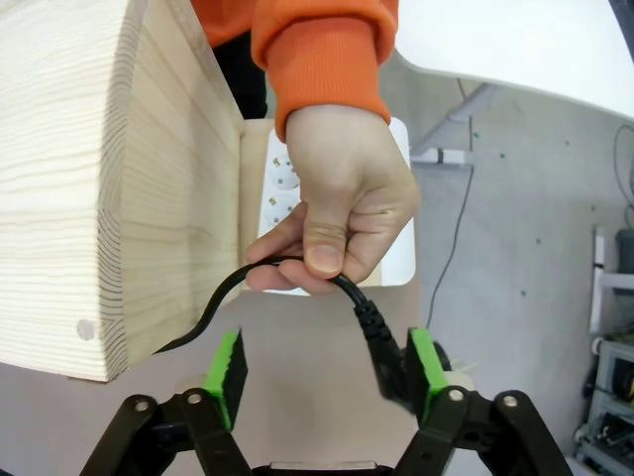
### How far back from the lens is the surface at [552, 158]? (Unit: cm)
143.2 centimetres from the camera.

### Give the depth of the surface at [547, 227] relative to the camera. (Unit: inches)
It's 55.8 inches away.

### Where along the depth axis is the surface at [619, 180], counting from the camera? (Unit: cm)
It's roughly 145.0 centimetres from the lens.

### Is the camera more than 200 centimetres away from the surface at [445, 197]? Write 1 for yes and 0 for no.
0

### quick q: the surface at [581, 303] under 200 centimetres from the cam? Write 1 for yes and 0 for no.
1

